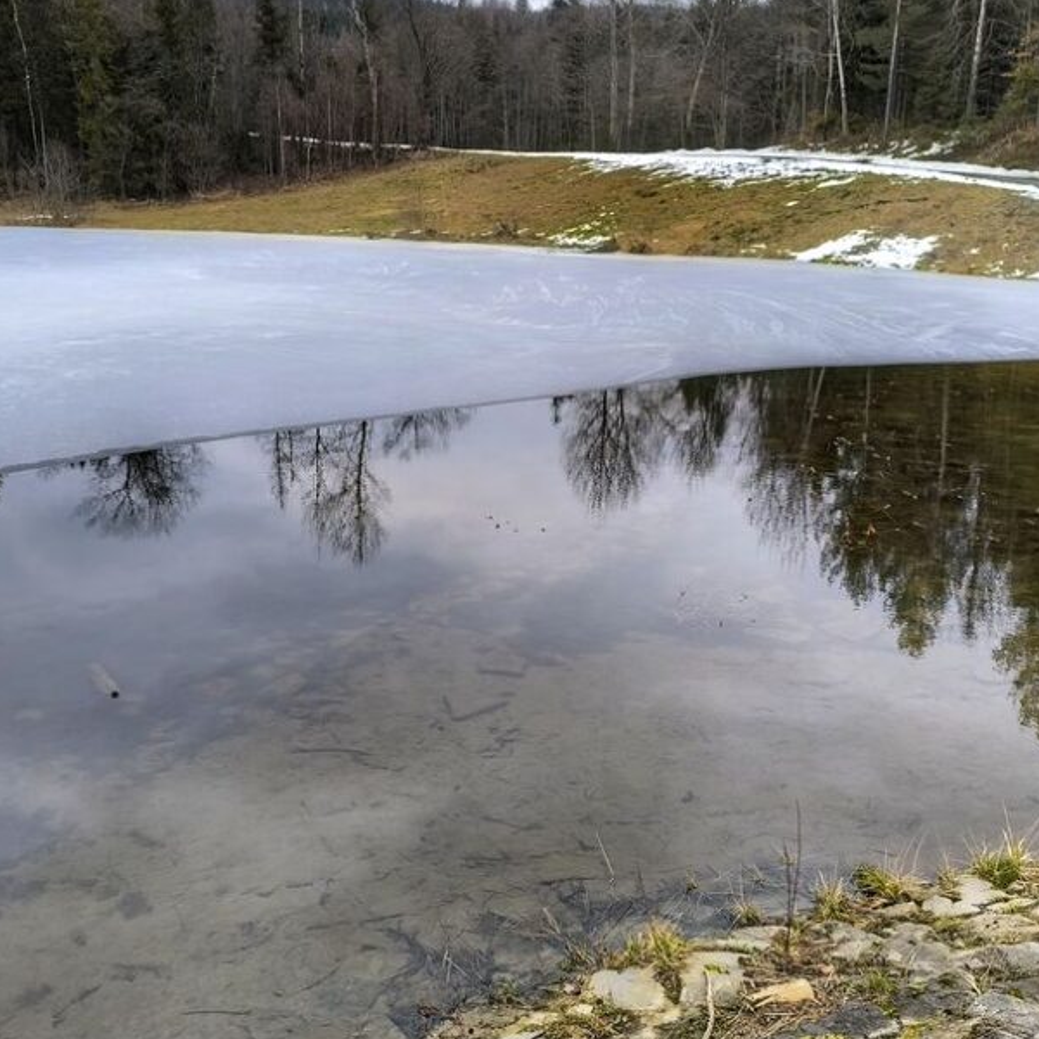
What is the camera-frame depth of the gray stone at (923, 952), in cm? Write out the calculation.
Opposite edges: (895, 933), (951, 972)
Real span across the view ~ 21.3 cm
Apparent span = sqrt((951 - 895)**2 + (972 - 933)**2) = 68 px
Focal length ~ 1080 px
Depth = focal length * real span / apparent span = 1080 * 21.3 / 68 = 338.3 cm
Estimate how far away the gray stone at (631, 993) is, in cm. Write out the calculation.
Opposite edges: (585, 986), (668, 1000)
Real span across the view ~ 26.2 cm
Apparent span = sqrt((668 - 585)**2 + (1000 - 986)**2) = 84 px
Depth = focal length * real span / apparent span = 1080 * 26.2 / 84 = 336.9 cm
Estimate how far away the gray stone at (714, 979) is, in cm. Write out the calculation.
Opposite edges: (680, 979), (743, 979)
Real span across the view ~ 19.4 cm
Apparent span = 743 - 680 = 63 px
Depth = focal length * real span / apparent span = 1080 * 19.4 / 63 = 332.6 cm
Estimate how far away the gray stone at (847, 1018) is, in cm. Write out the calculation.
Opposite edges: (802, 1025), (893, 1025)
Real span across the view ~ 25.2 cm
Apparent span = 893 - 802 = 91 px
Depth = focal length * real span / apparent span = 1080 * 25.2 / 91 = 299.1 cm
